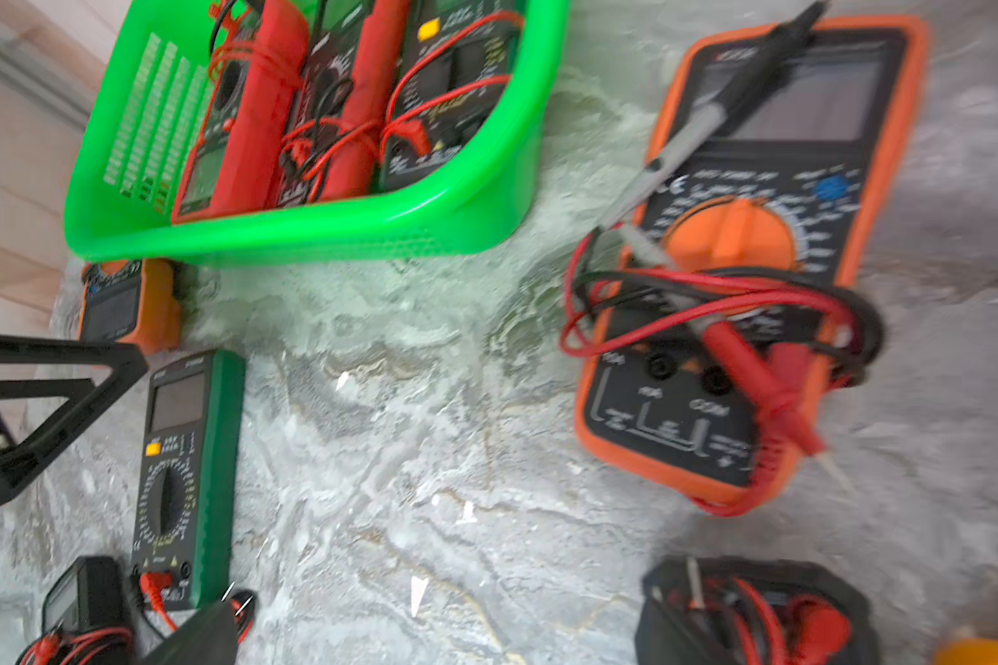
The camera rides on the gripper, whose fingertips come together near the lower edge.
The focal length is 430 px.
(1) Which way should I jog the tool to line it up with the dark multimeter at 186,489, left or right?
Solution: Left.
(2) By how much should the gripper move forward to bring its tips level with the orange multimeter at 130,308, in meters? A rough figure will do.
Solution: ~0.29 meters.
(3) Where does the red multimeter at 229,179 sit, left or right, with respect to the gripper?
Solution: Left.
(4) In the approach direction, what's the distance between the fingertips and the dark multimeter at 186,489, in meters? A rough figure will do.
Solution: ~0.18 meters.
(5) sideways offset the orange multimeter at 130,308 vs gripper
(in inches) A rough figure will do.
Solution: Left by 10 inches.
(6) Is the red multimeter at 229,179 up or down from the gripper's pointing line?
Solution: Up.
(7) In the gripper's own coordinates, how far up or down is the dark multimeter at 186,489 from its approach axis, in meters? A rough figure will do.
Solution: Down by 0.11 meters.
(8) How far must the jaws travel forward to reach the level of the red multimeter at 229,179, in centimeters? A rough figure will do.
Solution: ~26 centimeters.
